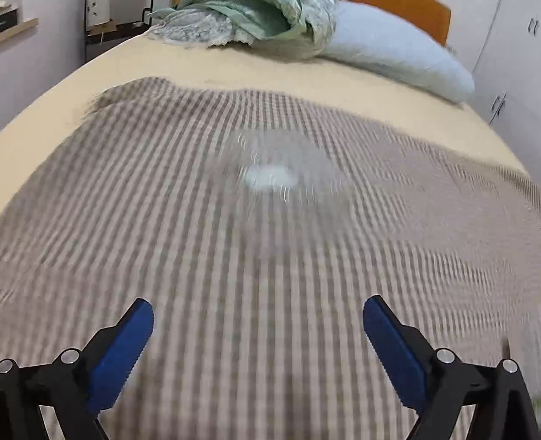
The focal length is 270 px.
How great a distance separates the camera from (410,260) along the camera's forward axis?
0.25 m

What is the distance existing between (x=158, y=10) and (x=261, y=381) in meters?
1.00

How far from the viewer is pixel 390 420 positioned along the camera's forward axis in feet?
0.47

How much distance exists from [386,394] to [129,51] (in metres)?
0.86

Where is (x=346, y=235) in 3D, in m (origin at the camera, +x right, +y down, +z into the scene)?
(0.074, 0.015, 0.256)

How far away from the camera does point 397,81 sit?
898mm

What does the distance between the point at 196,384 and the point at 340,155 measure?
32.5 cm

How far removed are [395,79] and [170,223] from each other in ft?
3.45

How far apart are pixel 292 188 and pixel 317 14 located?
62.7 cm

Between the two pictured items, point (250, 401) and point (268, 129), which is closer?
point (250, 401)

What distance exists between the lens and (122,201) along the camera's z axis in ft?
0.72

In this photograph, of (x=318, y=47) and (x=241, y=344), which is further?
(x=318, y=47)

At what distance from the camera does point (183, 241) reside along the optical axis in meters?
0.21

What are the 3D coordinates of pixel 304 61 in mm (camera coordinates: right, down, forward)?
(111, -499, 739)

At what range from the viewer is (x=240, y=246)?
220mm

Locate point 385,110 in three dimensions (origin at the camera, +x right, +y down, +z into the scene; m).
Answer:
(0.285, -0.271, 0.585)

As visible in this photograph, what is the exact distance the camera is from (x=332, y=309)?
198 millimetres

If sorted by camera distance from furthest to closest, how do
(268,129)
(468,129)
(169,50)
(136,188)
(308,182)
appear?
1. (468,129)
2. (169,50)
3. (268,129)
4. (308,182)
5. (136,188)

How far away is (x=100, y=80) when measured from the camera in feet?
1.33

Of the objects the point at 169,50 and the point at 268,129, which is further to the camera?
the point at 169,50

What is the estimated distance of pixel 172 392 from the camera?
0.13 meters

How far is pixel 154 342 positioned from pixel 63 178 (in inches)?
7.55

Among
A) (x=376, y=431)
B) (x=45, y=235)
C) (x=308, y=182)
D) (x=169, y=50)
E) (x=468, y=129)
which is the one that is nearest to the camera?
(x=376, y=431)
